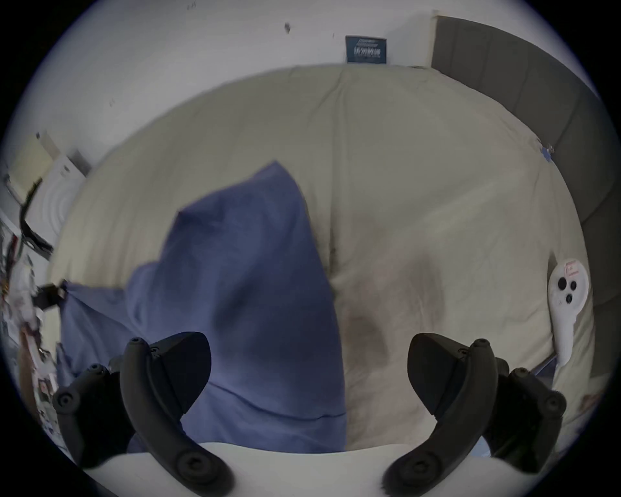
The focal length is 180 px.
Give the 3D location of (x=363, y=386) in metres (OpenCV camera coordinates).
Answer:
(0.036, 0.093, 0.098)

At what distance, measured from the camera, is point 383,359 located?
0.104 meters

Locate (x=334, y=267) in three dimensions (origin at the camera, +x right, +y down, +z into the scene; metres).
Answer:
(0.017, 0.013, 0.129)

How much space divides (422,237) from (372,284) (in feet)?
0.193

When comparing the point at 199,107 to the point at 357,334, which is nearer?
the point at 357,334

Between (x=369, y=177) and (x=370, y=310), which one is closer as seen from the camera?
(x=370, y=310)

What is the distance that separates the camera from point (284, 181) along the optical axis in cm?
16.0

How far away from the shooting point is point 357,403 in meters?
0.094

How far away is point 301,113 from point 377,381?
30.4 cm

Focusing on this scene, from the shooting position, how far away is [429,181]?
0.150 m

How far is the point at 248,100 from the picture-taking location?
25.2 cm

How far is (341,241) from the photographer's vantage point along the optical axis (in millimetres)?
135

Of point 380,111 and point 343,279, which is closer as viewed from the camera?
point 343,279

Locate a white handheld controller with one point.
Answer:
(566,302)

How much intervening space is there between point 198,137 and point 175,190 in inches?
4.34

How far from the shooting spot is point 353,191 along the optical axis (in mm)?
150

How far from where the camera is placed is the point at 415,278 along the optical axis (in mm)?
121

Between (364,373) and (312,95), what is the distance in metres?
0.362
